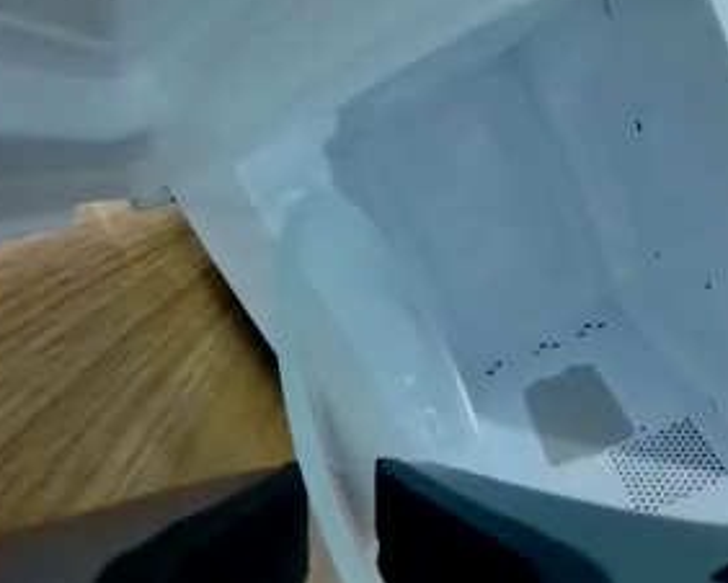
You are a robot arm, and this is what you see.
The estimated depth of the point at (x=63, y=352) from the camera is 9.0 centimetres.
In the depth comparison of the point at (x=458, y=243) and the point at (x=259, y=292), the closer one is the point at (x=259, y=292).
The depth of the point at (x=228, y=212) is 13.1 centimetres.
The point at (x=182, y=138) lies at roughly 9.8 centimetres from the camera.
